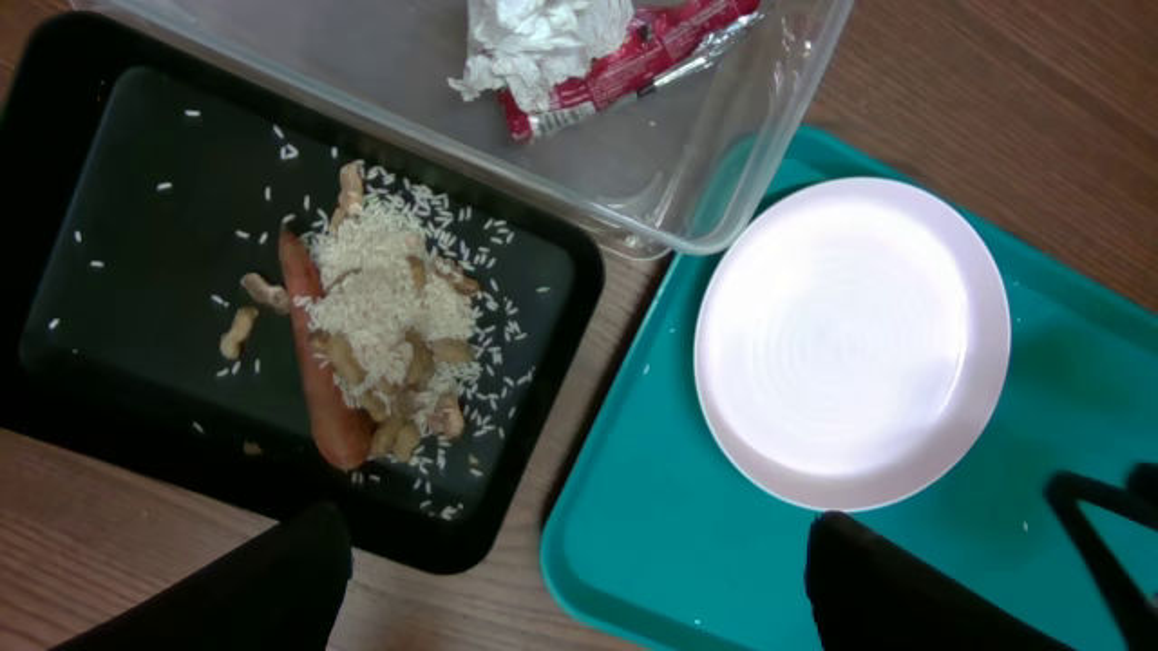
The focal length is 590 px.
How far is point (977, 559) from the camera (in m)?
0.371
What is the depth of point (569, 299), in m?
0.322
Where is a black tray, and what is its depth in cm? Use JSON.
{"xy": [109, 272], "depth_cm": 29.5}
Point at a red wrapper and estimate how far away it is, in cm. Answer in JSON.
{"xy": [616, 73], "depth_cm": 28.8}
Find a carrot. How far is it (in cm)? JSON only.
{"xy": [326, 407], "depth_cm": 29.0}
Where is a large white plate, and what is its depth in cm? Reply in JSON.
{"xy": [851, 344], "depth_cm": 34.1}
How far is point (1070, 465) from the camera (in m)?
0.372
